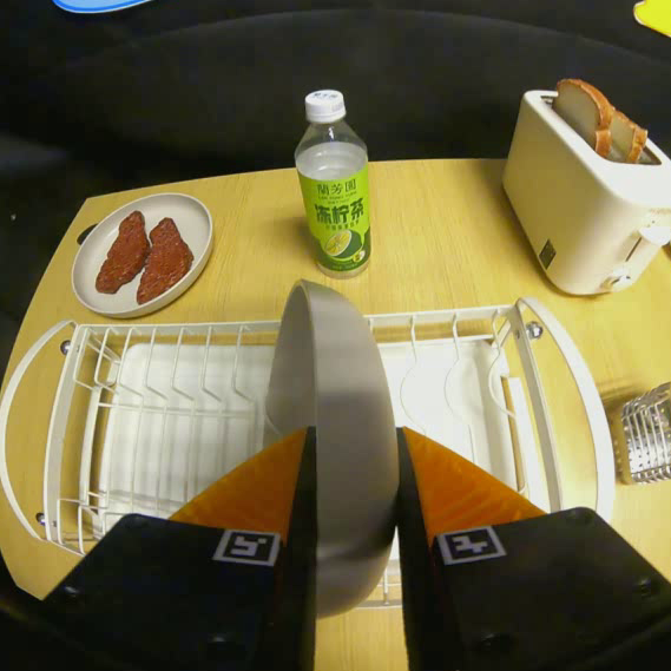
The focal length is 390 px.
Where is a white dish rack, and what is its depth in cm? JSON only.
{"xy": [125, 419], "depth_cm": 29.5}
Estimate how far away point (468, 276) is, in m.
0.400
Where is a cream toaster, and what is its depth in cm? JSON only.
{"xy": [591, 206], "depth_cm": 28.7}
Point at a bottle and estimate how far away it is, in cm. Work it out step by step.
Location: (335, 183)
Edges: (301, 189), (368, 176)
Size in pixels = sqrt((368 - 301)**2 + (189 - 176)**2) = 68 px
Physical size ~ 5.6 cm
Distance = focal length * physical size / size in pixels = 390 * 5.6 / 68 = 32.1 cm
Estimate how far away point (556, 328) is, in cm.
22.6
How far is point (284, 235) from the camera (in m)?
0.444
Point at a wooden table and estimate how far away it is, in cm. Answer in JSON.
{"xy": [445, 229], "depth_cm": 44.4}
